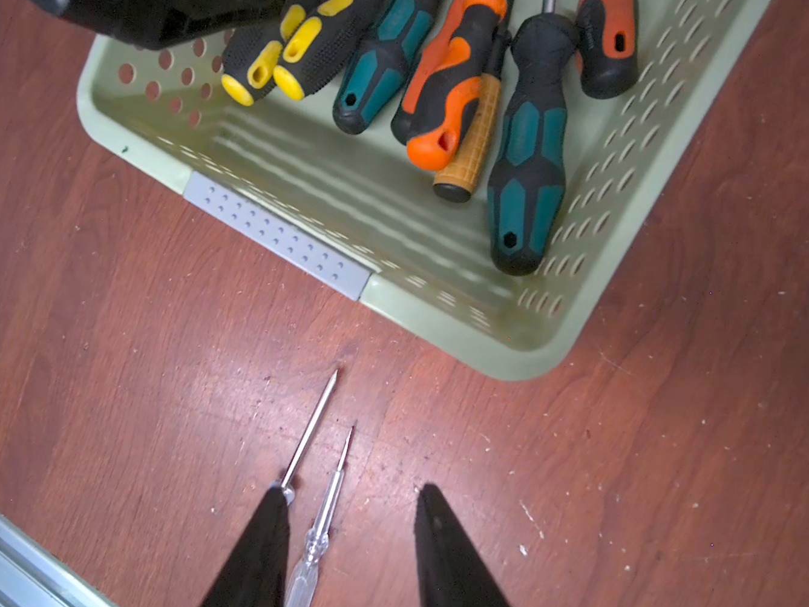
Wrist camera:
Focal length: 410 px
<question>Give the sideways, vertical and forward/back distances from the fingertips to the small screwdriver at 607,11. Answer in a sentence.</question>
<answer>Go 0.106 metres to the right, 0.107 metres up and 0.145 metres forward.</answer>
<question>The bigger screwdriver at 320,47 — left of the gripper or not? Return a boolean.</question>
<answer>True</answer>
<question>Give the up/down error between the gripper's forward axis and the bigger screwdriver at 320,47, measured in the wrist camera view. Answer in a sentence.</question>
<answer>Move 0.094 metres up.</answer>
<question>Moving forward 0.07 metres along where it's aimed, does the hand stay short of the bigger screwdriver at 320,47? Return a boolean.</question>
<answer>True</answer>
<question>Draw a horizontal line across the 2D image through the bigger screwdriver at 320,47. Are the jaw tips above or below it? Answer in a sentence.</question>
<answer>In the 2D image, the jaw tips are below the bigger screwdriver at 320,47.</answer>
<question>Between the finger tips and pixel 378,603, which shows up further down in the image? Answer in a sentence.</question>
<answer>Pixel 378,603 is further down in the image.</answer>
